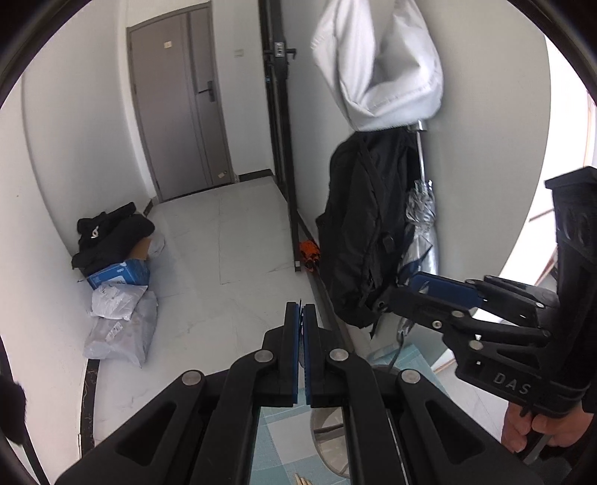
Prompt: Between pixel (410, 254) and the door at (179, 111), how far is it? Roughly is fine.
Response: Around 2209 mm.

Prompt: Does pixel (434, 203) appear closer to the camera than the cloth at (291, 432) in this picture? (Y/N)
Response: N.

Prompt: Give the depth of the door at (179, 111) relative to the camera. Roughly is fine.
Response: Around 1597 mm.

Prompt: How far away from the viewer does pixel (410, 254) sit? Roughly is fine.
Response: Around 357 mm.

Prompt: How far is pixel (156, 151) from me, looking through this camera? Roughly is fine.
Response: Around 1745 mm.

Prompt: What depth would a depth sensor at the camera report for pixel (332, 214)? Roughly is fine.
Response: Around 556 mm.

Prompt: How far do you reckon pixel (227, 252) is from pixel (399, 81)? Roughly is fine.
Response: Around 1244 mm.

